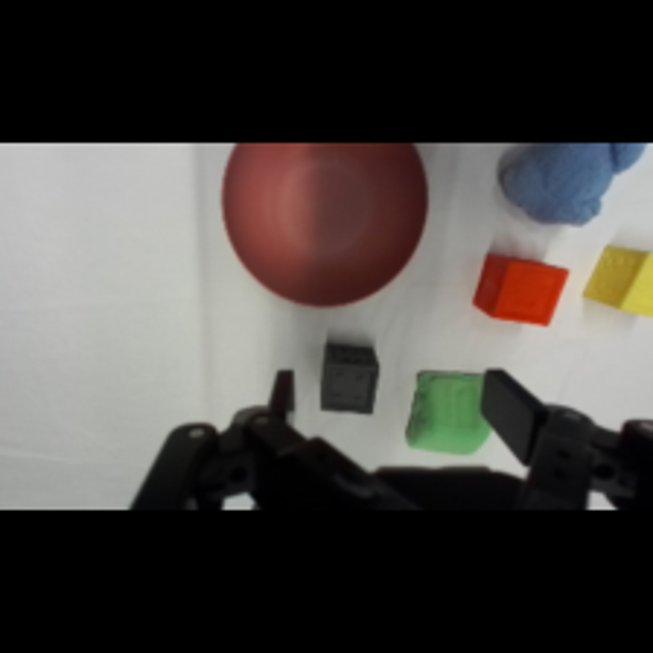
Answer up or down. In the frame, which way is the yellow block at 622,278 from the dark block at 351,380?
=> up
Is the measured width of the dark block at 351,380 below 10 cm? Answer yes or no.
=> yes
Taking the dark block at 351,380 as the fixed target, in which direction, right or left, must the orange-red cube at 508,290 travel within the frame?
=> left
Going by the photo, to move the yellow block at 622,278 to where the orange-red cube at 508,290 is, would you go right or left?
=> left
